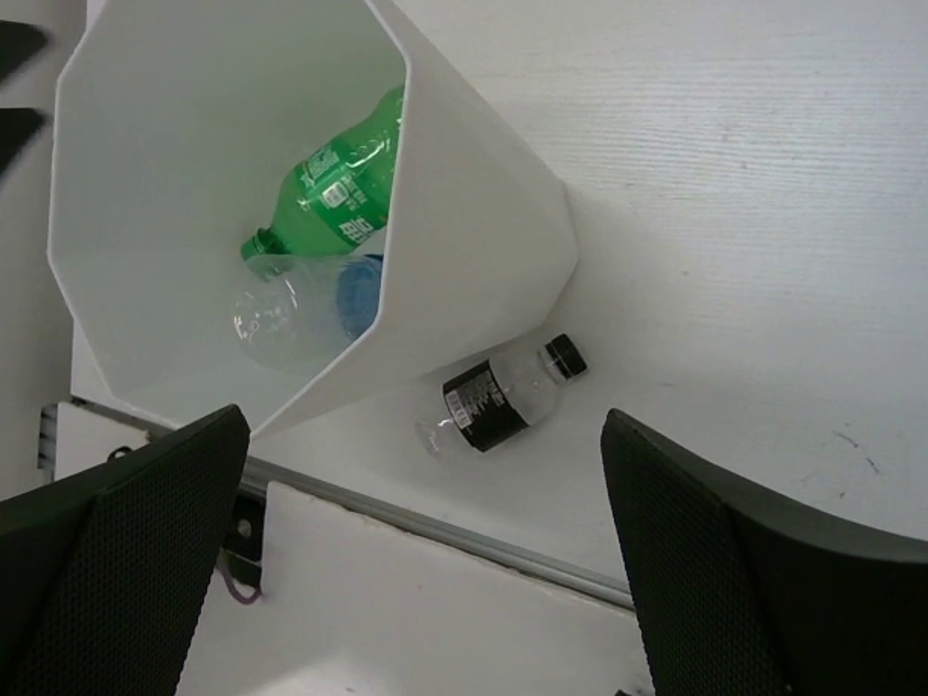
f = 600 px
Pulling a blind down over this picture from the top, which disappears first: the plain bottle located at column 503, row 395 or the green bottle located at column 334, row 197?
the green bottle
If the plain bottle located at column 503, row 395 started tipping sideways toward the green bottle located at column 334, row 197, which side of the plain bottle located at column 503, row 395, left or right as the camera sees it, would need a brace?
left
If one person said the green bottle located at column 334, row 197 is left of the plain bottle located at column 503, row 395 and another said the plain bottle located at column 503, row 395 is left of the green bottle located at column 334, row 197, which claim would be wrong, the second claim or the first claim?
the second claim
